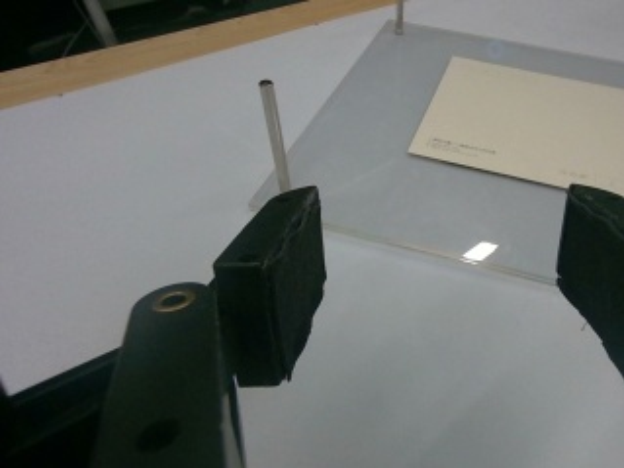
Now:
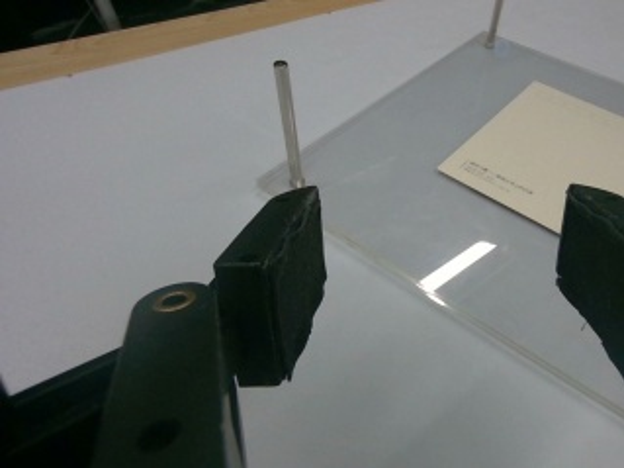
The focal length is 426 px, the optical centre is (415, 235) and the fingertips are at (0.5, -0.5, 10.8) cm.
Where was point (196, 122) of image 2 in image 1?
[185, 138]
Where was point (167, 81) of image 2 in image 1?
[156, 97]
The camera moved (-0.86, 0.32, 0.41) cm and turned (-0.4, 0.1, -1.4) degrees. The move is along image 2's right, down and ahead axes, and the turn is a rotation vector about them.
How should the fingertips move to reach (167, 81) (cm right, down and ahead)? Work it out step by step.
Same point in image 1: (156, 97)
Lens distortion: small
With the camera's turn undone = (156, 97) rotated by (0.4, -0.1, 1.4) degrees = (158, 87)
Disparity in x = 158 - 167 = -9 px, too small to triangulate
Depth: about 28.5 cm
Right of the camera: about -16.8 cm
Down from the camera: about -10.4 cm
Offset = (right, down, depth) - fingertips = (-16.8, -10.4, 28.5) - (0.5, -0.5, 10.8) = (-17.3, -9.9, 17.7) cm
Between the fingers? no
